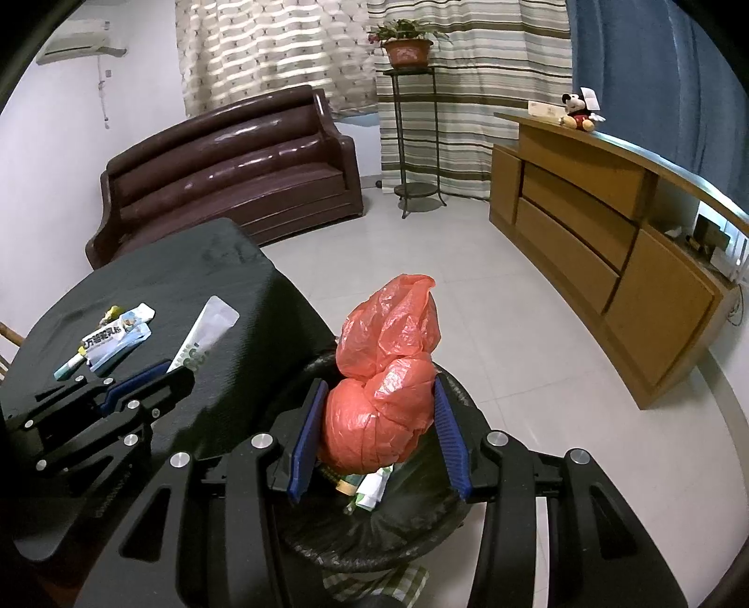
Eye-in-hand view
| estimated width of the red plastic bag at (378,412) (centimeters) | 4.0 |
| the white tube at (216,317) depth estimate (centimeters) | 15.8 |
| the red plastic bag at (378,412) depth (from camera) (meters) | 0.101 |
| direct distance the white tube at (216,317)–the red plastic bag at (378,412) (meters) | 0.121 |
